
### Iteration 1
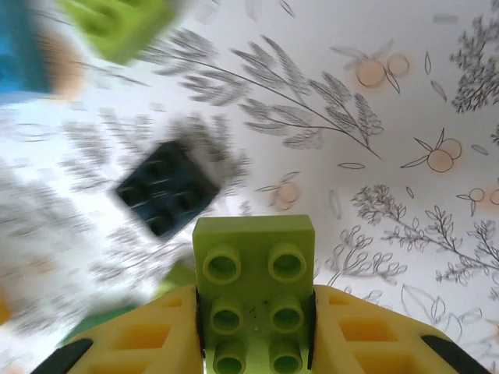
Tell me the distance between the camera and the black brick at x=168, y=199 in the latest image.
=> 12.1 cm
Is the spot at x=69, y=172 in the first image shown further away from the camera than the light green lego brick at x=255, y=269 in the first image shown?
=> Yes

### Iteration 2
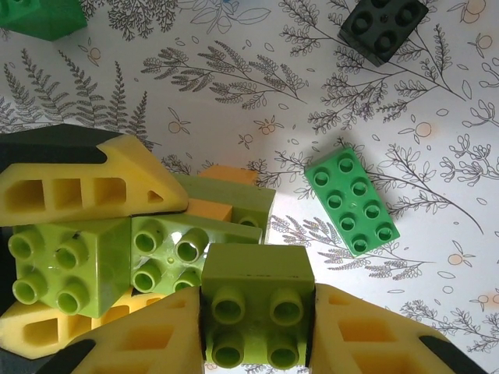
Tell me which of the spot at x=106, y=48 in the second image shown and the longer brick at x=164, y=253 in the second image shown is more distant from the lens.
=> The spot at x=106, y=48 in the second image shown
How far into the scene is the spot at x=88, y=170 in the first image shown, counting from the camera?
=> 14.3 cm
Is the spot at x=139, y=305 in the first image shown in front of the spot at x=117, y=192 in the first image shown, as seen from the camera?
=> No
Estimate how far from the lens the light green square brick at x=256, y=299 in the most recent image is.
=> 8.4 cm
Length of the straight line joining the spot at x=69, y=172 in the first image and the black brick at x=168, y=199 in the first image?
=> 5.9 cm
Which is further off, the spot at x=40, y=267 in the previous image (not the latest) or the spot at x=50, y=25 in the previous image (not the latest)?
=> The spot at x=40, y=267 in the previous image (not the latest)
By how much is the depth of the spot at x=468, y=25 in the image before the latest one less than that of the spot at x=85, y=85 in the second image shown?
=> 9.6 cm
